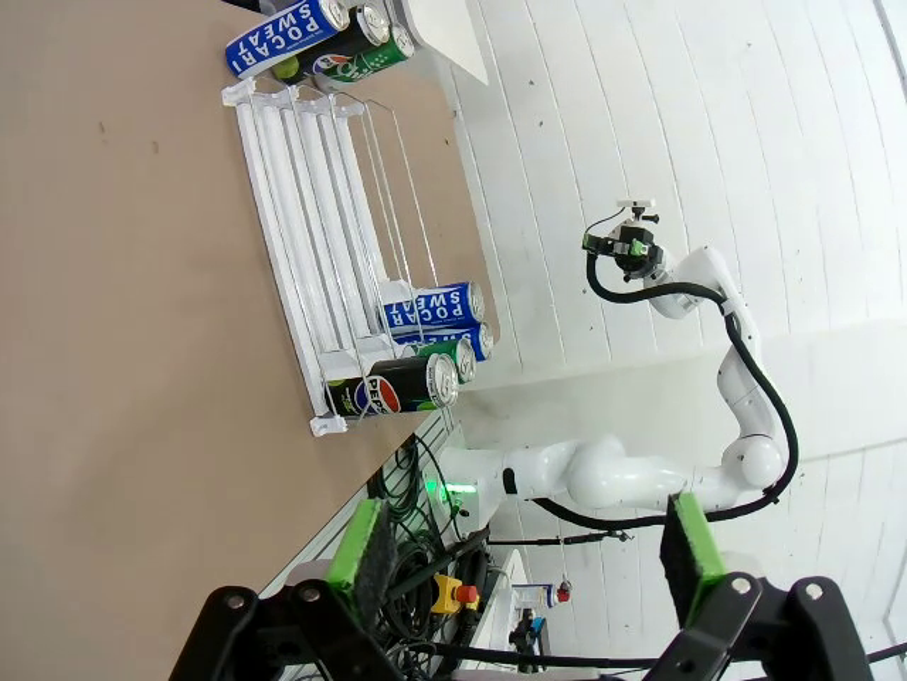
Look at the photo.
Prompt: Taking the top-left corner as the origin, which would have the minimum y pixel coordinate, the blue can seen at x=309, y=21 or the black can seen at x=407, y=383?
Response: The blue can

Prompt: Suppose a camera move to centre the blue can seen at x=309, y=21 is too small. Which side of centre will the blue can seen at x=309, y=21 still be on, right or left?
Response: Left

